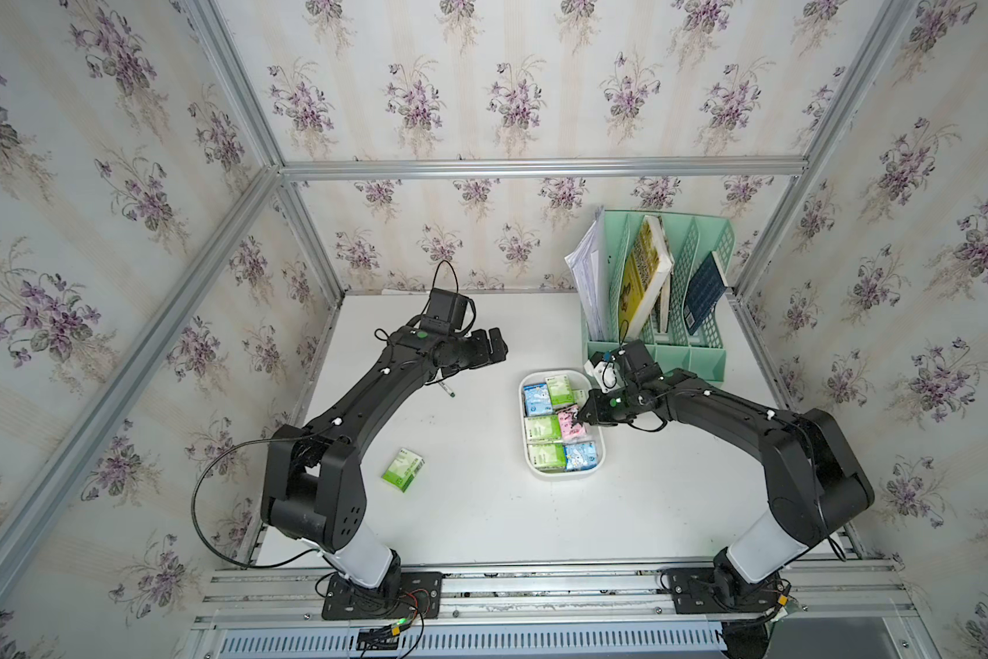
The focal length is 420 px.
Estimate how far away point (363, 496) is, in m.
0.486
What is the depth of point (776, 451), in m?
0.461
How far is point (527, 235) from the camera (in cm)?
113.8
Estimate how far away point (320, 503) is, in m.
0.444
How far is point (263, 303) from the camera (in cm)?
94.5
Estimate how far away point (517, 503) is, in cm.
86.1
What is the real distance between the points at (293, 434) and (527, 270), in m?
0.858
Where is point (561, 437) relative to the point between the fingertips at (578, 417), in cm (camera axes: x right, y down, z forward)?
-3.6, 4.1, -0.7
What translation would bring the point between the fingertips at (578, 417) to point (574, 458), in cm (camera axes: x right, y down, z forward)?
-1.0, 8.1, -1.6
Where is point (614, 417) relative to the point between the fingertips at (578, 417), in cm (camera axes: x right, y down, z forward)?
5.7, -1.9, -9.8
